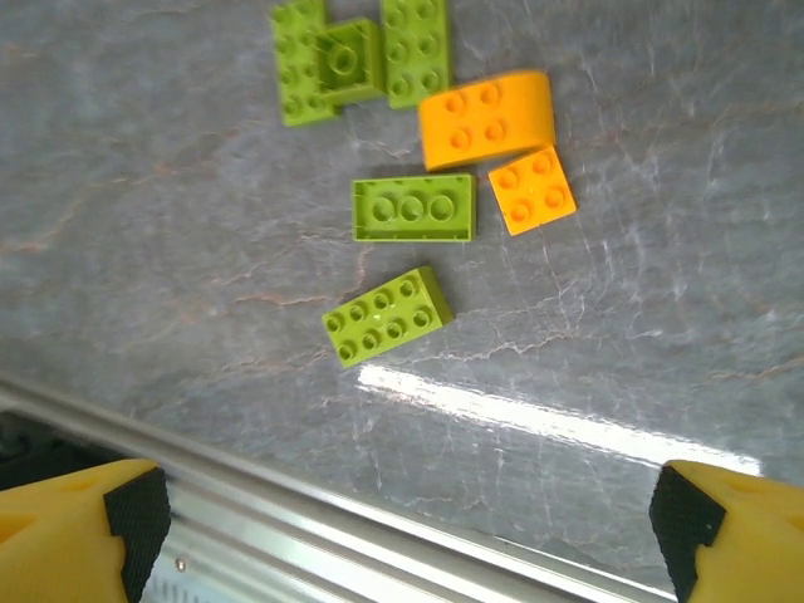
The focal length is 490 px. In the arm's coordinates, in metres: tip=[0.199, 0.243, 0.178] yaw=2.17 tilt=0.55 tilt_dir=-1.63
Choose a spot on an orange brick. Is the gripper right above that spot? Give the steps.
Orange brick: at (532, 189)
Going straight down, the gripper lands at: (555, 331)
Offset right in the image ~ -0.011 m
Offset up in the image ~ 0.068 m
Image right, in the arm's axes = (cos(yaw), sin(yaw)) = (cos(2.17), sin(2.17)) = (-0.564, 0.826)
Image up, in the arm's axes = (-sin(yaw), cos(yaw)) = (-0.826, -0.564)
Move = offset right * image right + offset up * image up = -0.011 * (-0.564, 0.826) + 0.068 * (-0.826, -0.564) = (-0.050, -0.047) m
New position = tip + move = (0.199, 0.243) + (-0.050, -0.047) = (0.149, 0.196) m
Distance to move = sqrt((-0.050)**2 + (-0.047)**2) = 0.069 m
Lined up (within 0.02 m)? 0.069 >= 0.02, so no
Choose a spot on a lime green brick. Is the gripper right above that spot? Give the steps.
Lime green brick: at (406, 308)
Going straight down, the gripper lands at: (555, 331)
Offset right in the image ~ -0.070 m
Offset up in the image ~ 0.010 m
Image right, in the arm's axes = (cos(yaw), sin(yaw)) = (cos(2.17), sin(2.17)) = (-0.564, 0.826)
Image up, in the arm's axes = (-sin(yaw), cos(yaw)) = (-0.826, -0.564)
Move = offset right * image right + offset up * image up = -0.070 * (-0.564, 0.826) + 0.010 * (-0.826, -0.564) = (0.031, -0.063) m
New position = tip + move = (0.199, 0.243) + (0.031, -0.063) = (0.230, 0.180) m
Distance to move = sqrt(0.031**2 + (-0.063)**2) = 0.070 m
Lined up (within 0.02 m)? 0.070 >= 0.02, so no
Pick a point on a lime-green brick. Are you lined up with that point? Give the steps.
Lime-green brick: at (415, 24)
Going straight down, the gripper lands at: (555, 331)
Offset right in the image ~ -0.067 m
Offset up in the image ~ 0.148 m
Image right, in the arm's axes = (cos(yaw), sin(yaw)) = (cos(2.17), sin(2.17)) = (-0.564, 0.826)
Image up, in the arm's axes = (-sin(yaw), cos(yaw)) = (-0.826, -0.564)
Move = offset right * image right + offset up * image up = -0.067 * (-0.564, 0.826) + 0.148 * (-0.826, -0.564) = (-0.084, -0.139) m
New position = tip + move = (0.199, 0.243) + (-0.084, -0.139) = (0.115, 0.104) m
Distance to move = sqrt((-0.084)**2 + (-0.139)**2) = 0.162 m
Lined up (within 0.02 m)? 0.162 >= 0.02, so no
